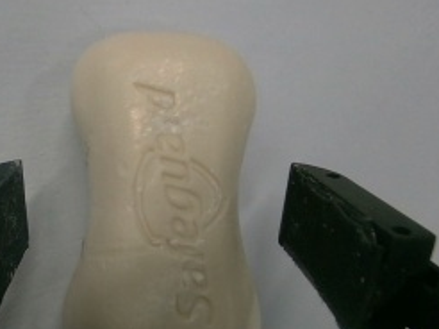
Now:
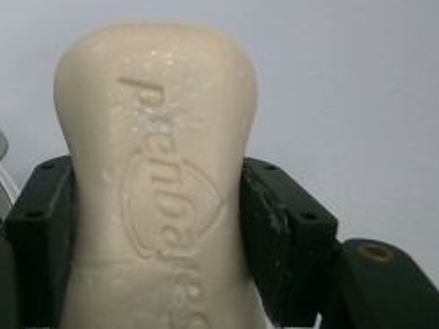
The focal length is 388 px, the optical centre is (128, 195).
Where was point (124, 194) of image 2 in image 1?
moved
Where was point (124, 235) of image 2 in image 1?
moved
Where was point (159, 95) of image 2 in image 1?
moved
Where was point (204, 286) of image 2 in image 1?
moved
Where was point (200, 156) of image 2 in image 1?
moved
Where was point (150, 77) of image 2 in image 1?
moved
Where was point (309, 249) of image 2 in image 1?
on the gripper
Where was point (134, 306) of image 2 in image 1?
moved
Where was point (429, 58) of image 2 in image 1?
out of view
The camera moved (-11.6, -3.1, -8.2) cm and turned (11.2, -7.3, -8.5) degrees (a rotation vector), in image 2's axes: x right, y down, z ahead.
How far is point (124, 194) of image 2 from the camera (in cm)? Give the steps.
Match in image 1: it moved, so can't triangulate
Estimated depth: about 7.9 cm
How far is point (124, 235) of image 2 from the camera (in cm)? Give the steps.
Match in image 1: it moved, so can't triangulate
Estimated depth: about 7.8 cm
